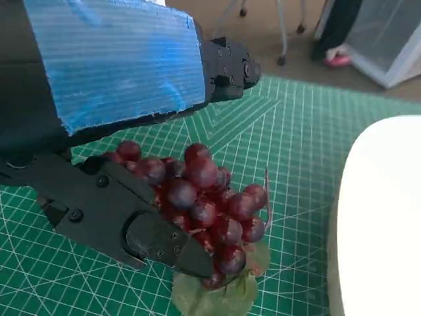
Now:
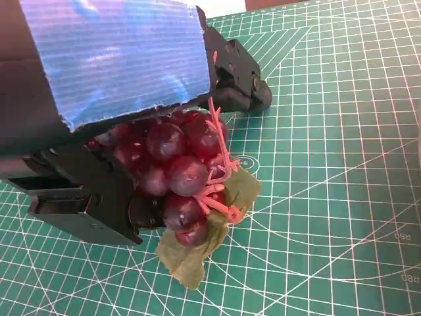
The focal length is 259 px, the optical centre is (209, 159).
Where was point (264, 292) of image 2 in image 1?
hidden
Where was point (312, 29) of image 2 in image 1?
[269, 111]
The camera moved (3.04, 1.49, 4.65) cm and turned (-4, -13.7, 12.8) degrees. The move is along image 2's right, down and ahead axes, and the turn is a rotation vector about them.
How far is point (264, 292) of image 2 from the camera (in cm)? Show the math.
Match in image 1: hidden, so can't triangulate
Estimated depth ~ 11.8 cm
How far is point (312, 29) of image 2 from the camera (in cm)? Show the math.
Match in image 1: (269, 111)
Lens distortion: small
With the camera's turn undone = (269, 111) rotated by (4, 13.7, -12.8) degrees = (325, 66)
Disparity in y = 66 - 29 = 37 px
Pixels from centre = 66 - 159 = -93 px
Depth = (focal length * move down - pixels from centre * move ahead) / disparity = (259 * 1.49 - (-93) * 4.65) / 37 = (385.91 - (-432.45)) / 37 = 818.36 / 37 = 22.1 cm
